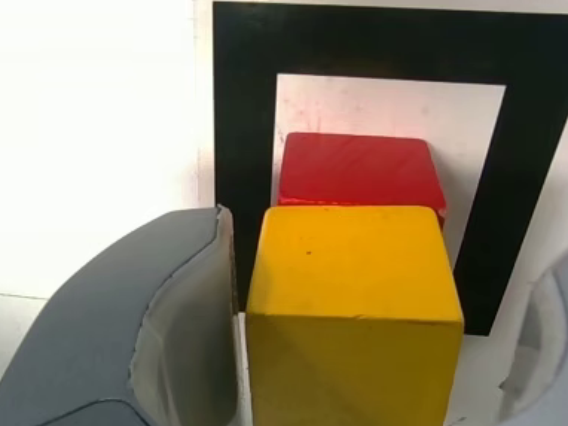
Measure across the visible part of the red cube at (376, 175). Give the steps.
Real size ≈ 4.1 cm
Edge pixels: (281, 162), (440, 184)
Size in the image = √((440 − 281)² + (184 − 162)²) = 161 px
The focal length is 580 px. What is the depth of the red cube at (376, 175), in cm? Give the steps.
Distance from the camera = focal length × real size / size in the image = 580 × 4.1 / 161 = 14.8 cm
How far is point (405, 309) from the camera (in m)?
0.110
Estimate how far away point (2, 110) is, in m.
0.181
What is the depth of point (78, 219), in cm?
20.1
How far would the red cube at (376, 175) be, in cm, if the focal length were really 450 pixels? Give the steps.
Distance from the camera = focal length × real size / size in the image = 450 × 4.1 / 161 = 11.5 cm
